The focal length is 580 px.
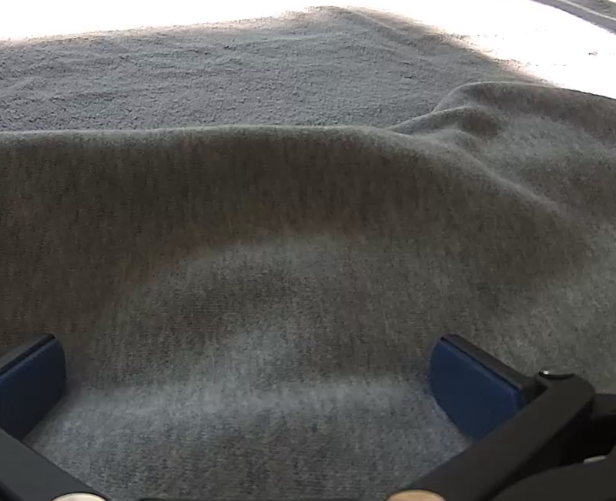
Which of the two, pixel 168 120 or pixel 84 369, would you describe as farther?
pixel 168 120

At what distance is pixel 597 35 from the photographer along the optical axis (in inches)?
17.60

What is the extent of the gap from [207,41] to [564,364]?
316mm

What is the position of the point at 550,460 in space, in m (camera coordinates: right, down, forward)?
(0.039, 0.034, 0.081)

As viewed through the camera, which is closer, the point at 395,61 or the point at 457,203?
the point at 457,203

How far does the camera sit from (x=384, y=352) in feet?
0.48

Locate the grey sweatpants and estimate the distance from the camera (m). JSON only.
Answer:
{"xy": [256, 235], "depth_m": 0.179}

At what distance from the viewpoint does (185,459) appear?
0.11 m

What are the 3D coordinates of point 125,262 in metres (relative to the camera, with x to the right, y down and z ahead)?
(-0.055, 0.004, 0.167)

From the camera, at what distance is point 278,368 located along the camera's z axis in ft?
0.46

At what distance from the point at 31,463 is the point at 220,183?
13.2 cm

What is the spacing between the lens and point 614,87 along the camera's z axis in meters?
0.35

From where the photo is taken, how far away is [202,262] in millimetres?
167

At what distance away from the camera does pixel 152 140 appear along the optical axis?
0.614 ft

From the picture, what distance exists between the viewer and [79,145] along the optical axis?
17.7cm

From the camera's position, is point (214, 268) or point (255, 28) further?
point (255, 28)

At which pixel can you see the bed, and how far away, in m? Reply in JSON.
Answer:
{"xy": [179, 42], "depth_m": 0.364}

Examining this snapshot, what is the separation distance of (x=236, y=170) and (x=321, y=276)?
5.1 centimetres
